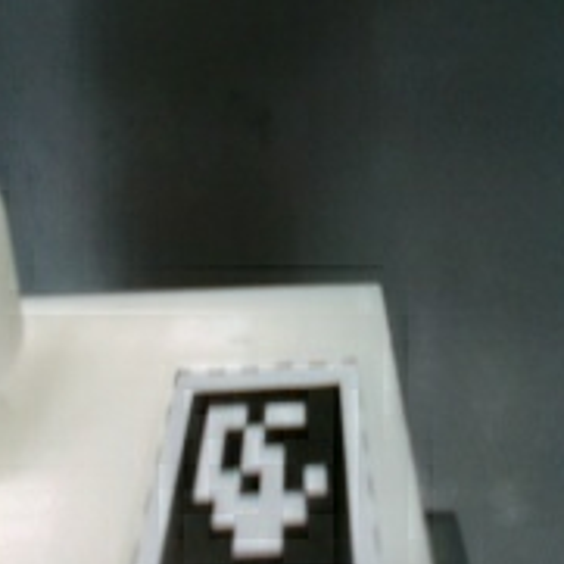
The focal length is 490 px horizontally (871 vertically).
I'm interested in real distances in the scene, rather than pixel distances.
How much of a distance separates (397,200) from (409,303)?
0.060ft

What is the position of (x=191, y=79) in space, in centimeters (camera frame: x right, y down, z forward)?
(-2.4, -3.1, 13.6)

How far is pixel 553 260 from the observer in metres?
0.138

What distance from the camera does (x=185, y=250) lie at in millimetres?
146

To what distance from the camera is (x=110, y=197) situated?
14.4 centimetres

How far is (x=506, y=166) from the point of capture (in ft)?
0.438

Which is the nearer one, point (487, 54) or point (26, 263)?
point (487, 54)

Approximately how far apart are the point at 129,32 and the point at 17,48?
31 millimetres

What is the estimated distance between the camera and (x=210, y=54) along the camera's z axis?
13.4 cm

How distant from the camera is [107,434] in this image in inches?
3.02

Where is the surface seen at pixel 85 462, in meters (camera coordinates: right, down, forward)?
(-0.028, 0.015, 0.074)

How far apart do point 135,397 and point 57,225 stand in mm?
80

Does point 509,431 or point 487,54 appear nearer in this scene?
point 487,54

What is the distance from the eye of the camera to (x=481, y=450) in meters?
0.152

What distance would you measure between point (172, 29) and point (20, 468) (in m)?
0.080

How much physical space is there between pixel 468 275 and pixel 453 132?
2.5 cm

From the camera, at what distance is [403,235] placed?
14.0cm

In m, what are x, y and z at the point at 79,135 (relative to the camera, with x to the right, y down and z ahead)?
(-0.056, -0.023, 0.141)

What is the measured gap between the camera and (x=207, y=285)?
0.147 metres

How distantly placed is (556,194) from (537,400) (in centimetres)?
3.7
